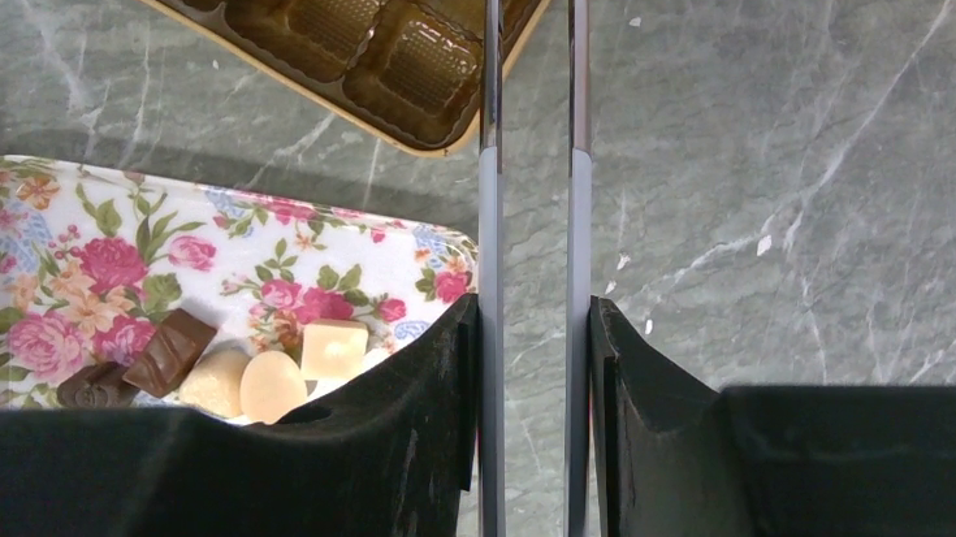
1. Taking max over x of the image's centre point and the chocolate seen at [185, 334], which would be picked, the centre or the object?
the centre
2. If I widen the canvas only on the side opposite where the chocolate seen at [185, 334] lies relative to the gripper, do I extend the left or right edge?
right
